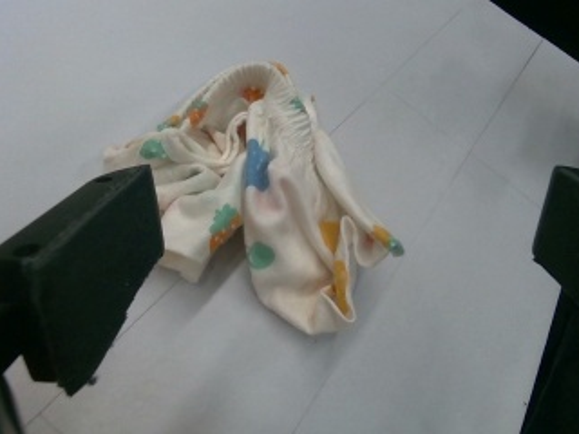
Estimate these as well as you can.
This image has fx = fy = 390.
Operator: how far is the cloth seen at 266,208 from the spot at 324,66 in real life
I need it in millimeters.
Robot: 172 millimetres
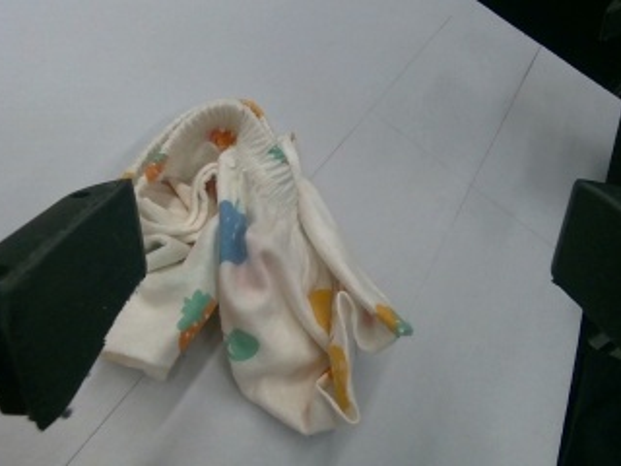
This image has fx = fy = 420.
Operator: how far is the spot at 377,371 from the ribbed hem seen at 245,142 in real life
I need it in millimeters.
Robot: 132 millimetres
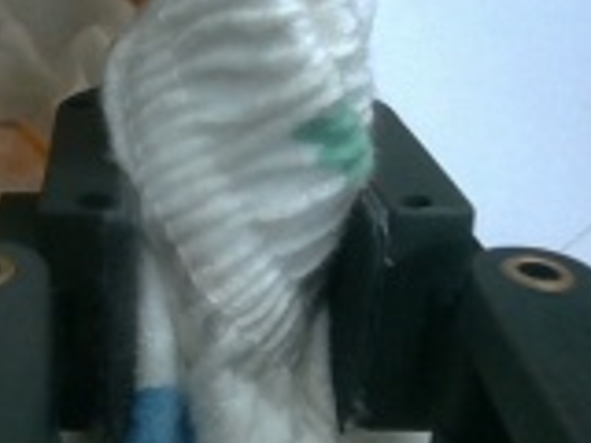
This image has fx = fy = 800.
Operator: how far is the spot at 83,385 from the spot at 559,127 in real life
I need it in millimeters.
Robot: 320 millimetres
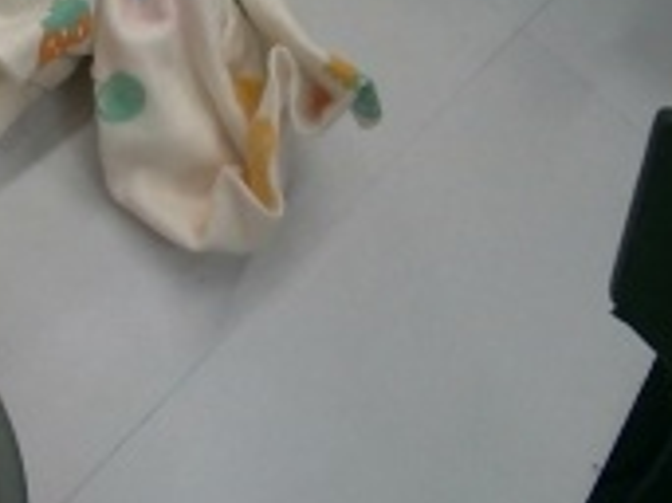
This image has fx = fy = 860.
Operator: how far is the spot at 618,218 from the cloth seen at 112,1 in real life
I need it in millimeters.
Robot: 212 millimetres
